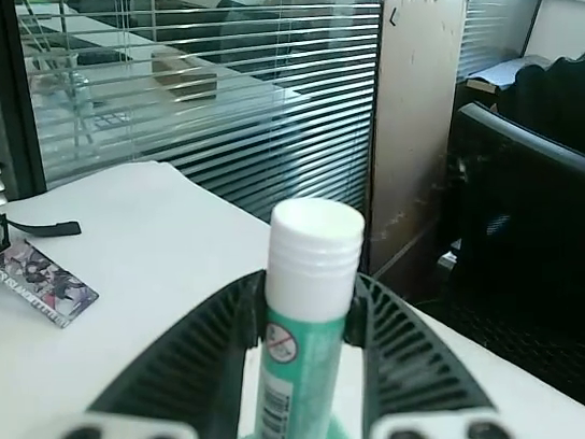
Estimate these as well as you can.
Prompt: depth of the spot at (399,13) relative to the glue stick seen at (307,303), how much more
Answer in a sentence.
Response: The spot at (399,13) is more remote from the camera than the glue stick seen at (307,303) by 82.2 cm.

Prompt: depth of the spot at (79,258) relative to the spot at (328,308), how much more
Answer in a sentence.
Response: The spot at (79,258) is more remote from the camera than the spot at (328,308) by 41.2 cm.

